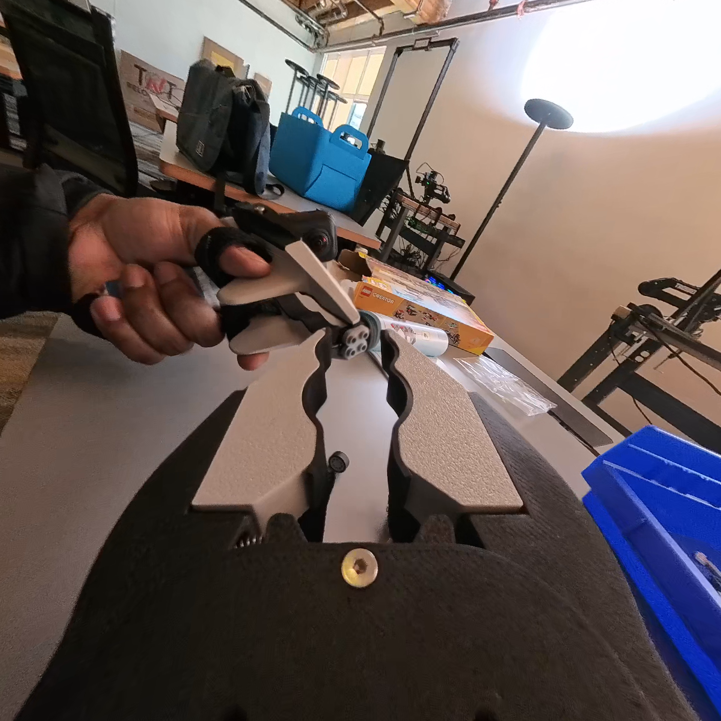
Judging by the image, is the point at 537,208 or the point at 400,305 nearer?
the point at 400,305

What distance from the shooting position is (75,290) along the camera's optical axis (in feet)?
0.614

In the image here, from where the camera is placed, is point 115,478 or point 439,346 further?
point 439,346

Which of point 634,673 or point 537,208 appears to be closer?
point 634,673

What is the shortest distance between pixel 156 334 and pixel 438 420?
174mm

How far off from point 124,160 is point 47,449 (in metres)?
1.347

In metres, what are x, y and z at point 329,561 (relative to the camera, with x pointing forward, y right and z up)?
(0.051, -0.005, -0.034)

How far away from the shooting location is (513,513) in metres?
0.064

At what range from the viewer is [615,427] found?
1784mm

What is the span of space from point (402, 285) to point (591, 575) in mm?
533

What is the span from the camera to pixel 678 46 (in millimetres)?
2001

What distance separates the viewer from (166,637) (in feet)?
0.140

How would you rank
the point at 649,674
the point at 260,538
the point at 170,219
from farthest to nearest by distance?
1. the point at 170,219
2. the point at 260,538
3. the point at 649,674

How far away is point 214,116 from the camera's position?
813mm

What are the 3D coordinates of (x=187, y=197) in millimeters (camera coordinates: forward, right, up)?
(980, -561, 528)

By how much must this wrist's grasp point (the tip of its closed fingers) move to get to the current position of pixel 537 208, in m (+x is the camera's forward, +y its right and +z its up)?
(2.560, 1.593, 1.348)

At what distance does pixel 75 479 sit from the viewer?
15.3 cm

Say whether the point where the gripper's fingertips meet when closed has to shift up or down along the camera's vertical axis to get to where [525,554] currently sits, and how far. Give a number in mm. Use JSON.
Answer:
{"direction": "down", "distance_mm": 51}

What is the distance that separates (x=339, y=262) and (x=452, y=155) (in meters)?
3.758

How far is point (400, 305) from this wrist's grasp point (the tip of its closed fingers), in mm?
360

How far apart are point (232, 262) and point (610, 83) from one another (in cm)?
356.5

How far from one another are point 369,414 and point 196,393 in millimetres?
150

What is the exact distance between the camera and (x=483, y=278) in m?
3.111

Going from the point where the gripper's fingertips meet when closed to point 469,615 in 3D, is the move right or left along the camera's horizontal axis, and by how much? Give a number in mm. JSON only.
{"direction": "right", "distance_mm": 18}

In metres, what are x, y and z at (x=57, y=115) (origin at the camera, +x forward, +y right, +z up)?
(1.081, -1.082, 0.876)

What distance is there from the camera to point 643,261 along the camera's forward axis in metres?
2.108

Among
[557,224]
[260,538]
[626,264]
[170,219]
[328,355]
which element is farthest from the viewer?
[557,224]
